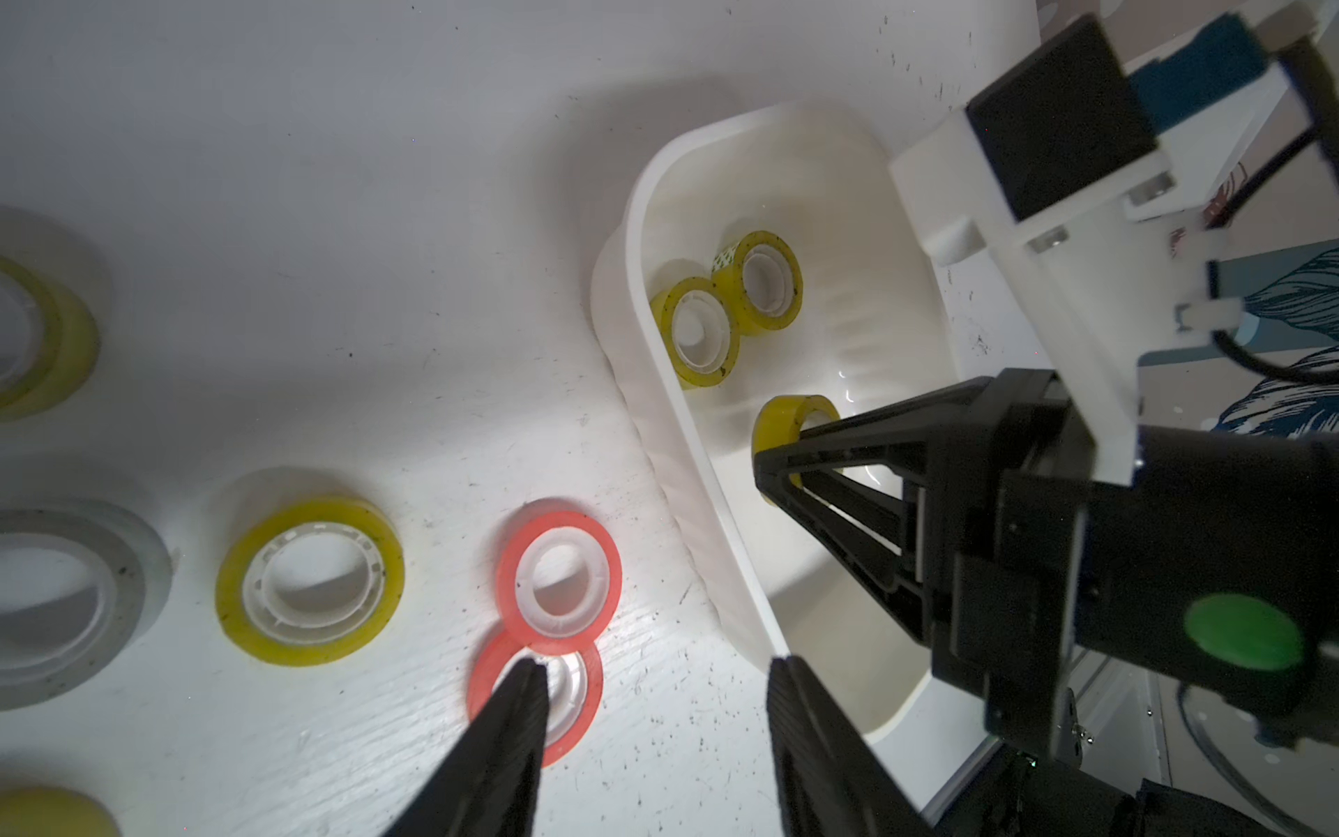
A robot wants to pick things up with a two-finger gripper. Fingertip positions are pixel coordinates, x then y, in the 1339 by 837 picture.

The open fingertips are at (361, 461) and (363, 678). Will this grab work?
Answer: Yes

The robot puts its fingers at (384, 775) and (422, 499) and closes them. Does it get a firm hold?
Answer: No

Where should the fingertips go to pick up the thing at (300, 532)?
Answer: [[192, 536], [428, 607]]

